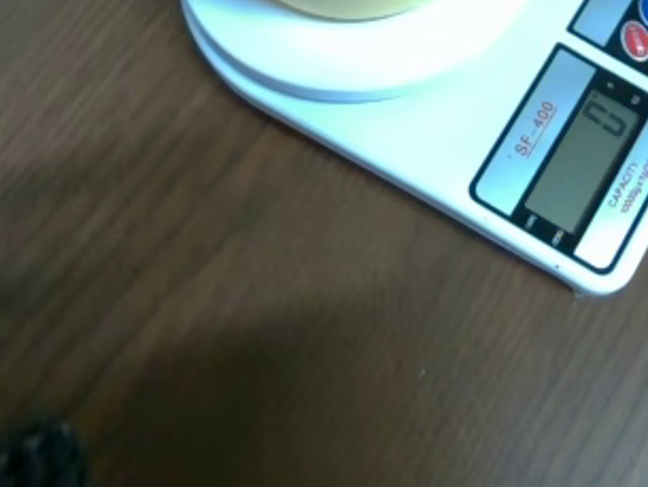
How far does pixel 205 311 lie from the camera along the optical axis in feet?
0.858

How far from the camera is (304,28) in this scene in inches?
9.46

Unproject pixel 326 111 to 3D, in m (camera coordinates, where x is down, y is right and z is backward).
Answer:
(-0.047, 0.001, -0.248)

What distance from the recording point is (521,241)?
0.741 ft

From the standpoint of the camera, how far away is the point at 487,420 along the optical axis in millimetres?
230

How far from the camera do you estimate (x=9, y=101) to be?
30.7 centimetres

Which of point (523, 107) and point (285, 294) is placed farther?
point (285, 294)

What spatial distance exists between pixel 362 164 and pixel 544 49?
0.078 meters

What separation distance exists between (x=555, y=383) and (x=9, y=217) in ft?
0.719

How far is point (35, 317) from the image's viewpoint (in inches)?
10.84

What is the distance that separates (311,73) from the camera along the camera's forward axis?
239 millimetres

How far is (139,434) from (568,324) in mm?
155

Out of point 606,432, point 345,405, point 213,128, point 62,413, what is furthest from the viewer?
point 213,128

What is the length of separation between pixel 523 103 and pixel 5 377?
214mm

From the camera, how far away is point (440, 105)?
0.240 m

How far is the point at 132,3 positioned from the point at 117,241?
0.357 ft

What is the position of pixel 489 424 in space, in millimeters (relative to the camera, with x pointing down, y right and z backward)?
(61, 56, -229)

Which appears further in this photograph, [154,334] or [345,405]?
[154,334]

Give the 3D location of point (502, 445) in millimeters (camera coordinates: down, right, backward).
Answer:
(67, 60, -226)

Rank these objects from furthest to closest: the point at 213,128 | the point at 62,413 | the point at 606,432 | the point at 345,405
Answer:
the point at 213,128 > the point at 62,413 > the point at 345,405 > the point at 606,432

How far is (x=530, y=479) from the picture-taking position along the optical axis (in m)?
0.222

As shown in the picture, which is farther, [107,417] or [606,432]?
[107,417]

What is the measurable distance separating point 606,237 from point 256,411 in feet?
0.441
